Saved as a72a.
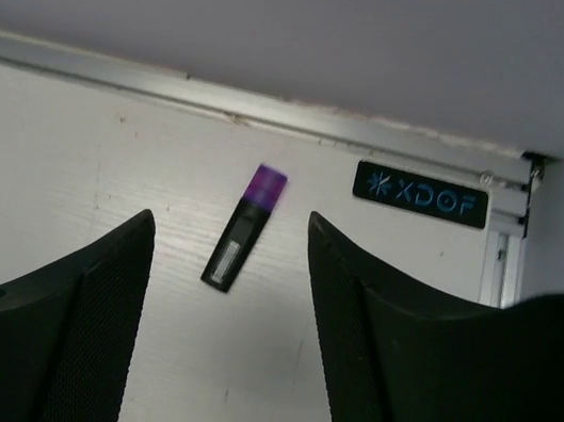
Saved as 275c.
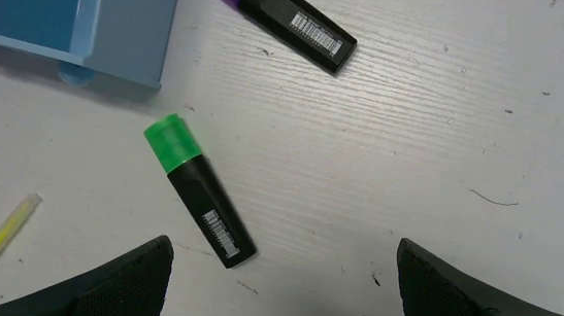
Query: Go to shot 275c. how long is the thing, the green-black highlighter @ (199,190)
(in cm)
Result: 10.6
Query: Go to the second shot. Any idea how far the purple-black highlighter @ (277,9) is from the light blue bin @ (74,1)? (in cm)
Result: 14.4
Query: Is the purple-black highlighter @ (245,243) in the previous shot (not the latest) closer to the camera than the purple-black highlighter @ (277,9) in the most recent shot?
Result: no
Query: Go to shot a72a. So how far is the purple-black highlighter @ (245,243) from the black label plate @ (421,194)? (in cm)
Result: 15.3
